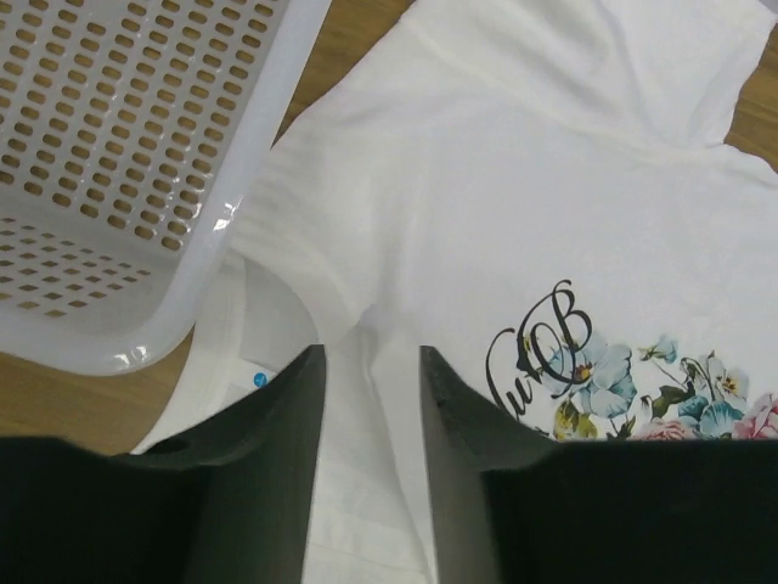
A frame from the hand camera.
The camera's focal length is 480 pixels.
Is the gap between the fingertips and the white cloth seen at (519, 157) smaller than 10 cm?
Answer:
no
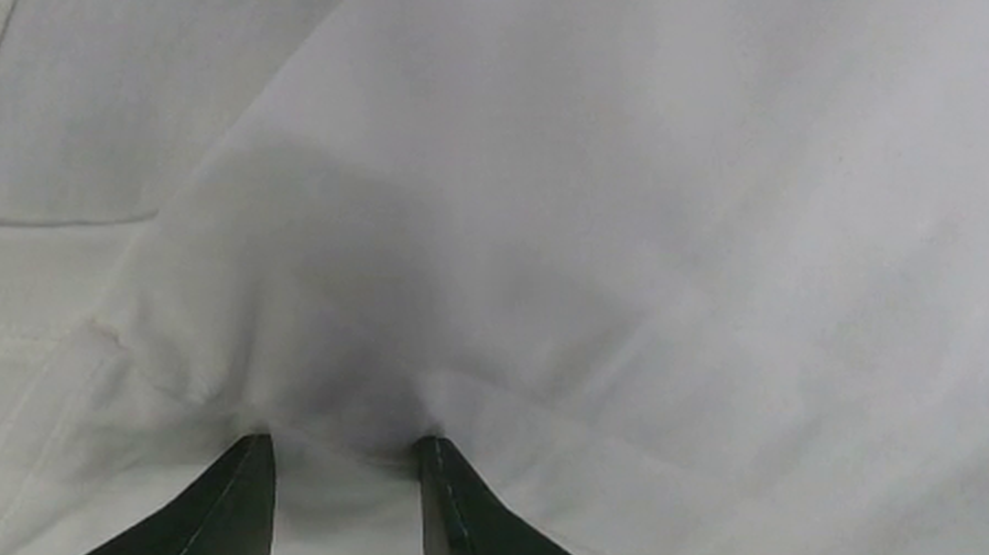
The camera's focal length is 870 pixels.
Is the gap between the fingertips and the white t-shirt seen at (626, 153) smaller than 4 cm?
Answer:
no
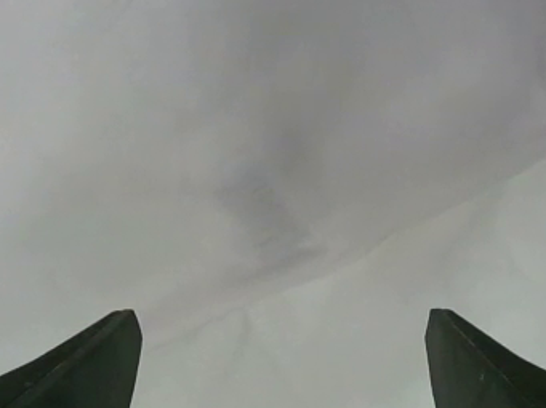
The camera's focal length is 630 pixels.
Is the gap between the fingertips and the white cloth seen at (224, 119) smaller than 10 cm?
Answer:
yes
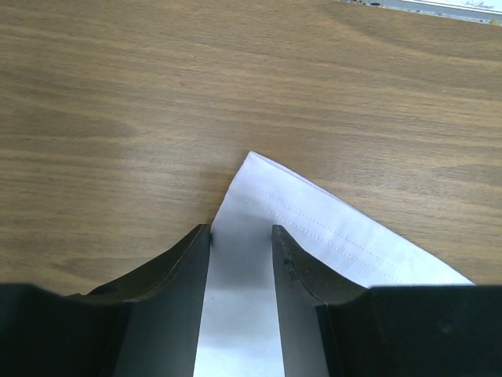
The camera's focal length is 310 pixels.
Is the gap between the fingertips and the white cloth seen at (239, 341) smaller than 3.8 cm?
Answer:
no
